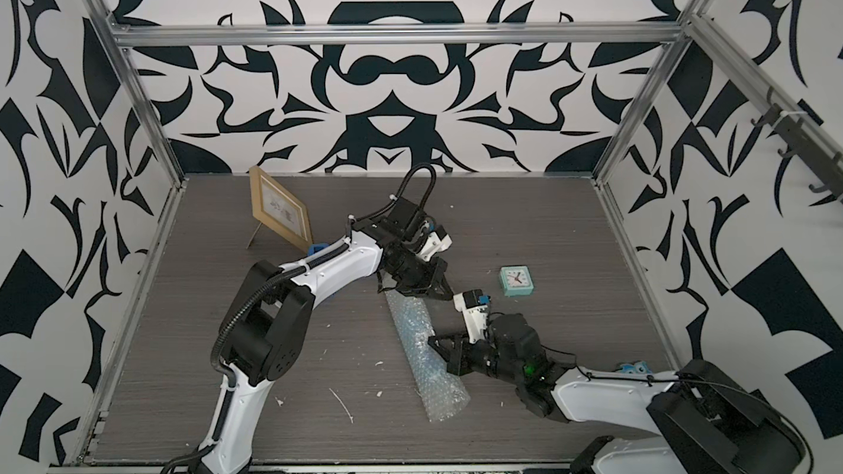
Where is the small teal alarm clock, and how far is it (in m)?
(516, 280), 1.002 m
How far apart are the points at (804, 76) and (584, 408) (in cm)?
62.4
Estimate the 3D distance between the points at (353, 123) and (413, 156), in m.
0.203
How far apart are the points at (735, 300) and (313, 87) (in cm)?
96.2
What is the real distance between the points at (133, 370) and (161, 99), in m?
0.620
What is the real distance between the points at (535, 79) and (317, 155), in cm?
57.1
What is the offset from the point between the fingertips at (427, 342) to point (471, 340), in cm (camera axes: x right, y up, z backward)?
6.6, 2.7, 8.6
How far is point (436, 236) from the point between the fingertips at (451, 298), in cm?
12.9
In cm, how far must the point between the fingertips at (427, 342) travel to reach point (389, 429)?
17.1
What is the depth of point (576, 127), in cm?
115.8
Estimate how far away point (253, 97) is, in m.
1.086
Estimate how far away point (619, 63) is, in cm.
100.9
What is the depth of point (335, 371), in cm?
89.2
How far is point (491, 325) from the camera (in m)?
0.715
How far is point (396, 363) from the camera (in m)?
0.900
